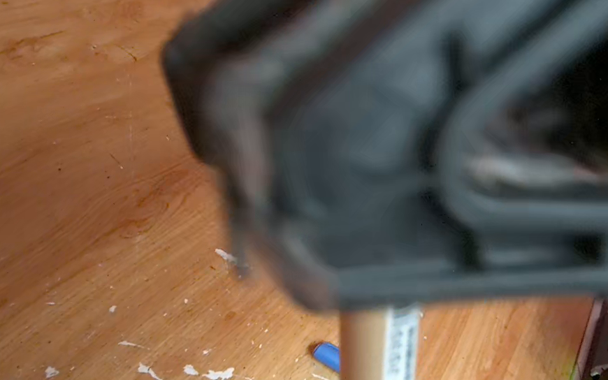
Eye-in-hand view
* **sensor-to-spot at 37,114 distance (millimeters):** 419
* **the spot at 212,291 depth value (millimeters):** 361
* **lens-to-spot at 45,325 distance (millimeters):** 316
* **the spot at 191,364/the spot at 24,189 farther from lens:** spot at 24,189
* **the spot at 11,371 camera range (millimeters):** 295
